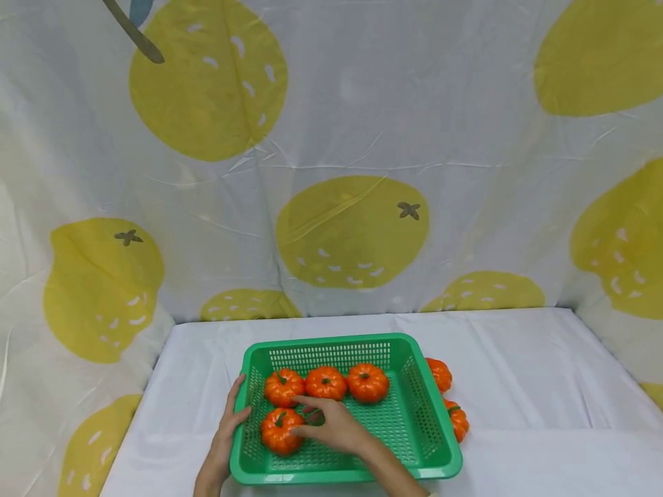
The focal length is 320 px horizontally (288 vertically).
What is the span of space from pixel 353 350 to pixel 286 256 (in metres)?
0.286

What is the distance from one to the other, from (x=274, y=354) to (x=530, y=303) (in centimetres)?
61.6

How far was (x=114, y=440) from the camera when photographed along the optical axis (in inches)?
22.63

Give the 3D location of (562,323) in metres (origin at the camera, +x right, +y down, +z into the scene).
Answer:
(0.511, 0.187, 0.800)

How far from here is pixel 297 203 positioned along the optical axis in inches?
24.53

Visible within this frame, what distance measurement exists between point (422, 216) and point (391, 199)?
0.272 ft

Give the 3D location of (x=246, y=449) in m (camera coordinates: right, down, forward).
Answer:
(-0.139, 0.368, 0.518)

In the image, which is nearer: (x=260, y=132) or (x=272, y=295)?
(x=260, y=132)

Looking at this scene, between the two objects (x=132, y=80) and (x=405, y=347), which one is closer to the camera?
(x=132, y=80)

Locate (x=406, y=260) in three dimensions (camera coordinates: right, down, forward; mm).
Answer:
(163, 29, 744)

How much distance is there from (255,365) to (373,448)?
28.1cm

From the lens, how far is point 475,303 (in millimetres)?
841

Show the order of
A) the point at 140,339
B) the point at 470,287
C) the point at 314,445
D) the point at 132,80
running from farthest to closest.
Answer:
1. the point at 470,287
2. the point at 140,339
3. the point at 314,445
4. the point at 132,80

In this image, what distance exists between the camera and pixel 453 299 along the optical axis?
2.710 ft

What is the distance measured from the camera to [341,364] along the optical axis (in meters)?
0.697

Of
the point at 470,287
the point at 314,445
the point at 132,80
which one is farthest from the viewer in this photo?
the point at 470,287

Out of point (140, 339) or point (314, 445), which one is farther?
point (140, 339)

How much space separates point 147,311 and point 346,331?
48.2 centimetres

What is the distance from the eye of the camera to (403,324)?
0.822 metres

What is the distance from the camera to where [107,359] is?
575mm

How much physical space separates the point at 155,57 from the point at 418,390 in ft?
2.431

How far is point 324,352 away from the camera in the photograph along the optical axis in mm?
740

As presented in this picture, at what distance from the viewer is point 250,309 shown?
2.673 ft
